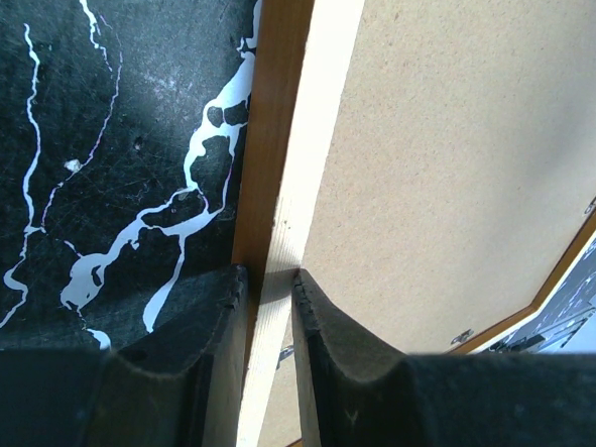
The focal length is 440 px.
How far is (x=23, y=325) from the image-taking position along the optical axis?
0.391 feet

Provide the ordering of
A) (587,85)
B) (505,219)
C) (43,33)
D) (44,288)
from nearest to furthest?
(43,33) → (44,288) → (587,85) → (505,219)

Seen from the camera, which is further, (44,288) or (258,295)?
(258,295)

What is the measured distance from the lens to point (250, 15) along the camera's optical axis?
10.6 centimetres

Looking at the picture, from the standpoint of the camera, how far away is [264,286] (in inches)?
5.46

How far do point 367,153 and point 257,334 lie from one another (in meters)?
0.07

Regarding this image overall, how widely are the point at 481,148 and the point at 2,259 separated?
182 millimetres

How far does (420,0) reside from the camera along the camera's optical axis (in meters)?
0.12

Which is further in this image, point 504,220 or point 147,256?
point 504,220

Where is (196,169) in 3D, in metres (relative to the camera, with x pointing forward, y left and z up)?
(0.123, 0.029, 0.016)

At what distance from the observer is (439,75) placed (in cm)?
14.7

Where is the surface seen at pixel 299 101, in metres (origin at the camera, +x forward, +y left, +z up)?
(0.105, 0.000, 0.029)

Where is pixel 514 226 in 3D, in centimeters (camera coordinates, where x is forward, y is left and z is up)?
(27.3, -13.3, -0.2)

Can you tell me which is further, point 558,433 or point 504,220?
point 504,220

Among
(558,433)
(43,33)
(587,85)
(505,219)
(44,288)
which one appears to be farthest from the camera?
(505,219)

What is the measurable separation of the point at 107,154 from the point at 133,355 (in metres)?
0.06

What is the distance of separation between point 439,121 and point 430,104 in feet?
0.04

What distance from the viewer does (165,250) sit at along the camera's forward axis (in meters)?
0.13

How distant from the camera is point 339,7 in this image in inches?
3.82

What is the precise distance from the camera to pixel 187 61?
103 mm

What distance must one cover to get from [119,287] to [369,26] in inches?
4.12

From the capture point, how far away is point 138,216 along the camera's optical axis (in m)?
0.12

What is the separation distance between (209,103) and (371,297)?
13.4 cm
